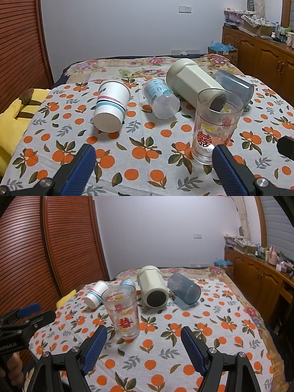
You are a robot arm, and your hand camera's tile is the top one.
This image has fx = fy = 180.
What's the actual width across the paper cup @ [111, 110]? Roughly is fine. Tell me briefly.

I'd put it at 0.06 meters.

